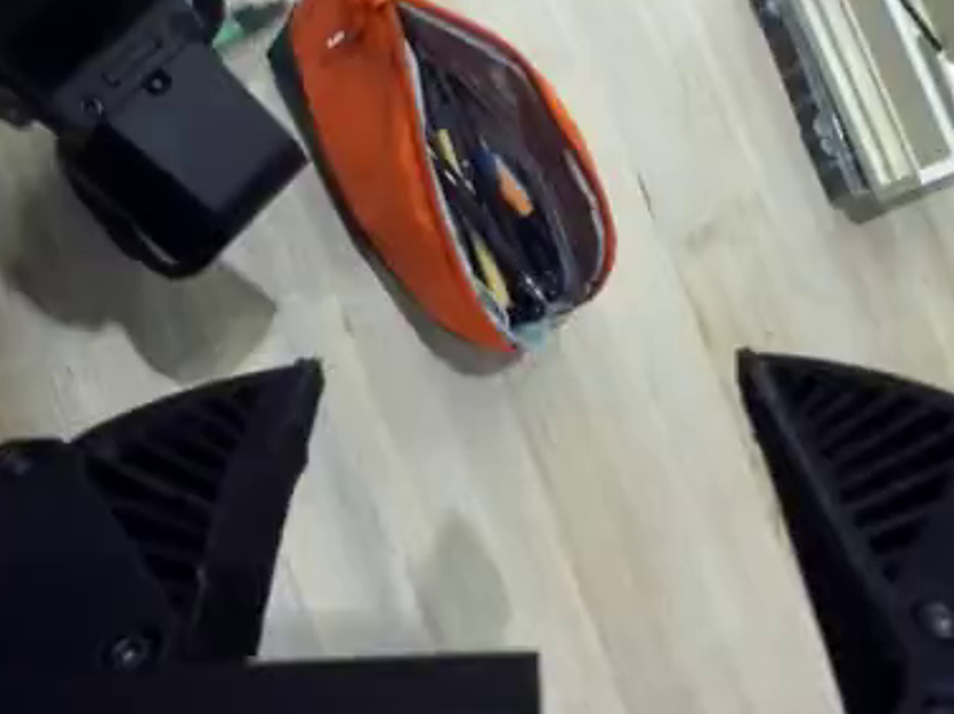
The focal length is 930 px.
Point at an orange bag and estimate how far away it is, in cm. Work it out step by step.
Pixel: (446, 143)
Opposite edges: (350, 217), (538, 76)
Size in the image = √((538 - 350)² + (217 - 76)²) = 235 px
True size ≈ 12.9 cm
Distance = focal length · true size / size in the image = 930 · 12.9 / 235 = 51.1 cm
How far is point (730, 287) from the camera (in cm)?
61.1
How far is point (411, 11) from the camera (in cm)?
47.1
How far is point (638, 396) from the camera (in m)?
0.57
